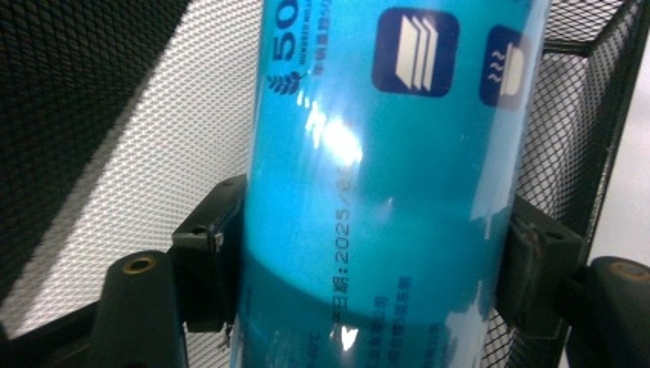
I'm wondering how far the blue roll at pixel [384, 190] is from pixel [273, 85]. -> My estimate is 3.0 centimetres.
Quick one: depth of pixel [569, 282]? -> Somewhere near 7.0 centimetres.
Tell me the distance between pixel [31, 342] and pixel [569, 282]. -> That's roughly 10.5 centimetres.
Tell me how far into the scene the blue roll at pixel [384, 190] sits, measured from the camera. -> The blue roll at pixel [384, 190] sits about 6.1 centimetres away.
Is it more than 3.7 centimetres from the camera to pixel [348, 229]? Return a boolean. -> True
